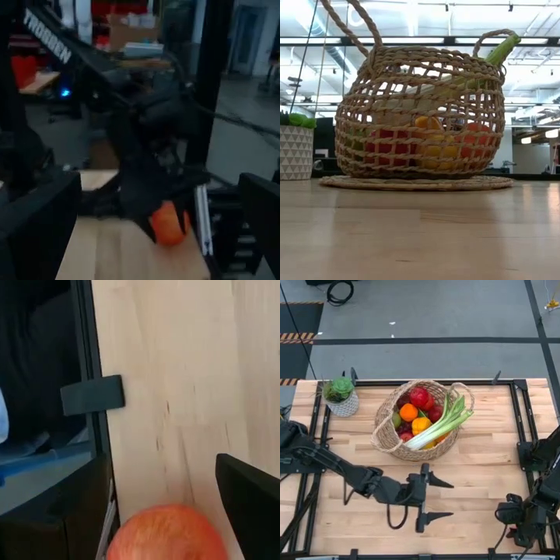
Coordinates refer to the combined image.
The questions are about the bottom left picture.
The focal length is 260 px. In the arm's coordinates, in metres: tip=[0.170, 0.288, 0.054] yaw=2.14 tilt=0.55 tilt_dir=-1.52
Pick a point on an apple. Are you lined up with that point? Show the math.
Apple: pixel (163, 532)
Going straight down, the gripper lands at: (208, 438)
Gap right in the picture ≈ -0.011 m
Gap up in the picture ≈ -0.045 m
Picture right, in the arm's axes = (cos(yaw), sin(yaw)) = (cos(2.14), sin(2.14)) = (-0.539, 0.842)
Picture up, in the arm's axes = (-sin(yaw), cos(yaw)) = (-0.842, -0.539)
Move = gap right × picture right + gap up × picture up = -0.011 × (-0.539, 0.842) + (-0.045) × (-0.842, -0.539) = (0.044, 0.015) m
New position = tip + move = (0.170, 0.288) + (0.044, 0.015) = (0.214, 0.303) m
Length of the move = √(0.044² + 0.015²) = 0.046 m
Lined up (within 0.02 m)? 0.046 ≥ 0.02, so no
